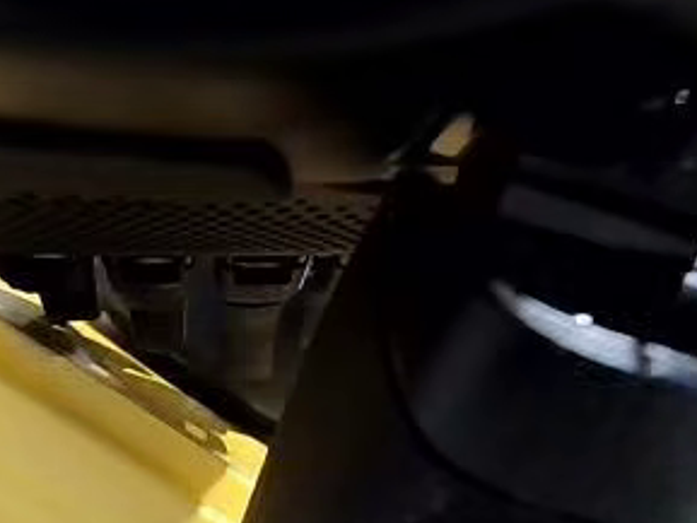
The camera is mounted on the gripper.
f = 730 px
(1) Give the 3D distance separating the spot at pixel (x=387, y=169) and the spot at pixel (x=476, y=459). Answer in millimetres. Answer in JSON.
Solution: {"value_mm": 26}
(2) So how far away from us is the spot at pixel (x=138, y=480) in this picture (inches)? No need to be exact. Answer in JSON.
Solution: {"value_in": 5}
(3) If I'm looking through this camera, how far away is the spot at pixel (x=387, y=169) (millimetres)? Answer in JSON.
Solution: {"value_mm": 67}
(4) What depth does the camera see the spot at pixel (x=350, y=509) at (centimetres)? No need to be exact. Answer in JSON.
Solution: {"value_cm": 7}
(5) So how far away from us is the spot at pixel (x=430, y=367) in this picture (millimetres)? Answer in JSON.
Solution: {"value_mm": 64}
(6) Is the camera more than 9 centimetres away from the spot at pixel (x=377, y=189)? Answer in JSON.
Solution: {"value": false}
